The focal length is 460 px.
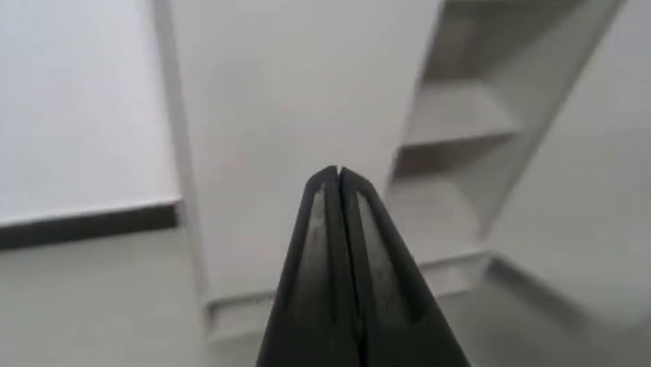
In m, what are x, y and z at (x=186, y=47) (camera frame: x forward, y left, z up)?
(0.275, 0.085, 0.082)

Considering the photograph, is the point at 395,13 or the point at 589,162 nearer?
the point at 395,13

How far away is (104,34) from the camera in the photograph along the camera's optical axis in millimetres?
460

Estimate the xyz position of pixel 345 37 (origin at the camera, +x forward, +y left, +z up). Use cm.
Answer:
(31.6, -1.3, 9.9)

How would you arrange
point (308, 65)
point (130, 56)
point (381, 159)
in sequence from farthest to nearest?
1. point (130, 56)
2. point (381, 159)
3. point (308, 65)

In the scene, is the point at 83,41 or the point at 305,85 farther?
the point at 83,41

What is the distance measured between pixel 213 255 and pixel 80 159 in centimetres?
24.6

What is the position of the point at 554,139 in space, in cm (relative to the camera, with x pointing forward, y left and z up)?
(46.7, -22.8, 4.3)

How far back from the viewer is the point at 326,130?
1.174ft

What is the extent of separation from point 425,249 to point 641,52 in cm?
28.0

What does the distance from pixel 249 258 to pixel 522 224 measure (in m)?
0.32

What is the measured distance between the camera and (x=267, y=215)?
389mm

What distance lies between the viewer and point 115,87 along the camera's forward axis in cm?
49.1

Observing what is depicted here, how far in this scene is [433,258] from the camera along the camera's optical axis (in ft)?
1.77

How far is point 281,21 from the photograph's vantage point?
0.29m

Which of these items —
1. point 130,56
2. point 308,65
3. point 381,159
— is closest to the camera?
point 308,65

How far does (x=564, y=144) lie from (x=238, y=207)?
329 millimetres

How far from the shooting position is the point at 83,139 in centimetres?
50.8

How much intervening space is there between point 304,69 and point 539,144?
27.8cm

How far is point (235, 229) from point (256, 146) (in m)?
0.08

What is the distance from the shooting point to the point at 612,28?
40.2cm

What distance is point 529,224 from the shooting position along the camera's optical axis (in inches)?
20.89

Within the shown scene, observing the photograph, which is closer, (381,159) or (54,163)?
(381,159)
